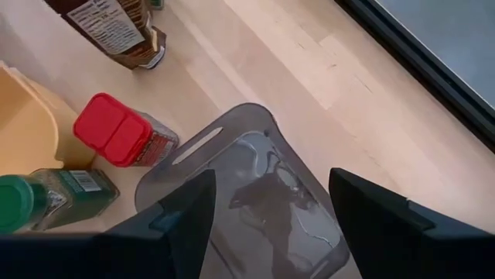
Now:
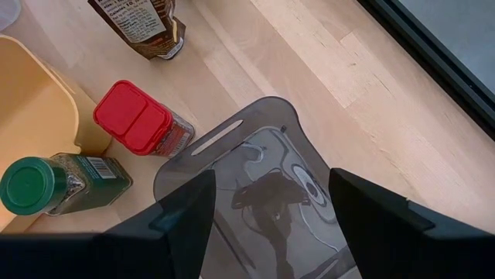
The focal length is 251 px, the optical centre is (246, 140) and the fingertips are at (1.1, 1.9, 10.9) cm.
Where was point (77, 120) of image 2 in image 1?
[57, 135]
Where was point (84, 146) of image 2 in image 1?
[67, 159]
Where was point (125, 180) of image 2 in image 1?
[111, 191]
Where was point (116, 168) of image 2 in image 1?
[102, 180]
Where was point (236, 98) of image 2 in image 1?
[218, 104]
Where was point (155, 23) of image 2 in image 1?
[132, 34]
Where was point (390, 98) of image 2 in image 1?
[371, 97]
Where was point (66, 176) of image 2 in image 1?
[46, 192]
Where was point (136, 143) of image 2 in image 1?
[116, 155]
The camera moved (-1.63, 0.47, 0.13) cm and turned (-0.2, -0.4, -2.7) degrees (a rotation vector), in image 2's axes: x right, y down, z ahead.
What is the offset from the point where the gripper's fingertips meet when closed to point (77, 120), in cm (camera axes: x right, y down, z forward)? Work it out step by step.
In image 1: (57, 135)
Lens distortion: small
Without the rotation = (57, 135) rotated by (0.2, 0.4, 2.7) degrees = (60, 125)
Parallax in x = 60 - 77 = -17 px
Pixels from centre = 60 - 246 = -186 px
Depth = (focal length · move right - pixels from centre · move ahead) / parallax = (251 · (-1.63) - (-186) · 0.13) / (-17) = (-409.13 - (-24.18)) / (-17) = -384.95 / (-17) = 22.6 cm
Right of the camera ≈ -15.4 cm
Down from the camera ≈ -1.8 cm
From the fingertips = (right, down, depth) - fingertips = (-15.4, -1.8, 22.6) - (1.1, 1.9, 10.9) = (-16.5, -3.7, 11.7) cm
Would the fingertips close on that exact spot? no
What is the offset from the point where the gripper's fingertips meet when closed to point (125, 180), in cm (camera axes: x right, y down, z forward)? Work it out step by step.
In image 1: (111, 191)
Lens distortion: small
Without the rotation = (111, 191) rotated by (0.2, 0.4, 2.7) degrees = (111, 184)
Parallax in x = 111 - 125 = -14 px
Pixels from centre = 111 - 246 = -135 px
Depth = (focal length · move right - pixels from centre · move ahead) / parallax = (251 · (-1.63) - (-135) · 0.13) / (-14) = (-409.13 - (-17.55)) / (-14) = -391.58 / (-14) = 28.0 cm
Right of the camera = (x - centre x) · depth / focal length = (125 - 246) · 28.0 / 251 = -13.5 cm
Down from the camera = (y - centre y) · depth / focal length = (180 - 140) · 28.0 / 251 = 4.5 cm
From the fingertips = (right, down, depth) - fingertips = (-13.5, 4.5, 28.0) - (1.1, 1.9, 10.9) = (-14.6, 2.6, 17.1) cm
Would the fingertips close on that exact spot? no
